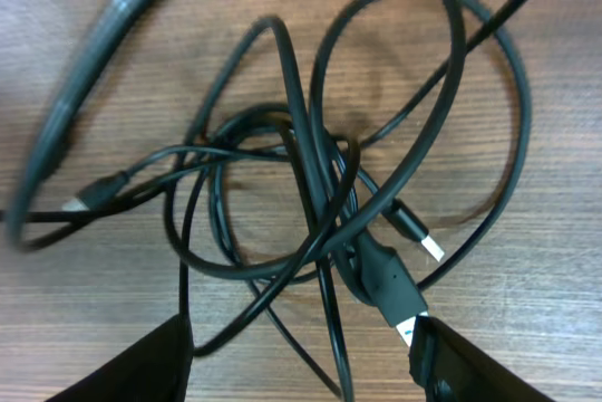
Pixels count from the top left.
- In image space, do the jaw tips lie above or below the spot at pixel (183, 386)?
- Above.
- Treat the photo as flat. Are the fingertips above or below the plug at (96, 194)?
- Below.
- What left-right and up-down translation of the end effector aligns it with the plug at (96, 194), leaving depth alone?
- 10.0 cm left, then 0.3 cm up.
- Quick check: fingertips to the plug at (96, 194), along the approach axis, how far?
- Roughly 8.3 cm.
